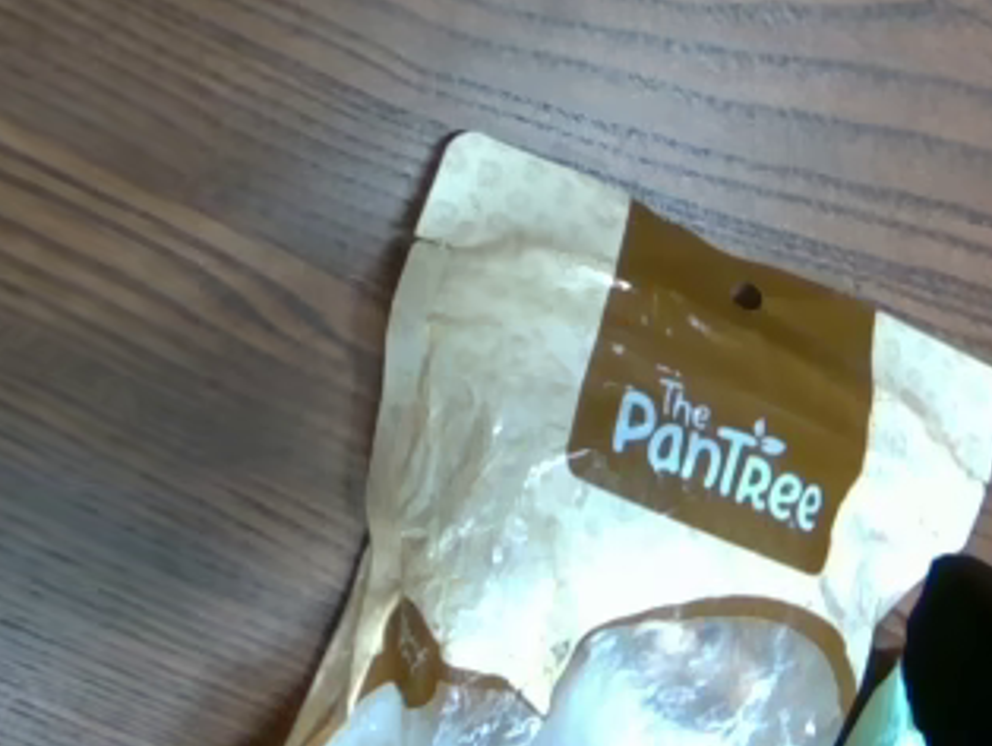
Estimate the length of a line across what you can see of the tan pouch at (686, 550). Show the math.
Actual span ≈ 12.5 cm
Edges: (373, 468), (892, 605)
Apparent span = √((892 - 373)² + (605 - 468)²) = 537 px
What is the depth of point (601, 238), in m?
0.227
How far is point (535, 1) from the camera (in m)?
0.235
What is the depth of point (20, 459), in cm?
23.3
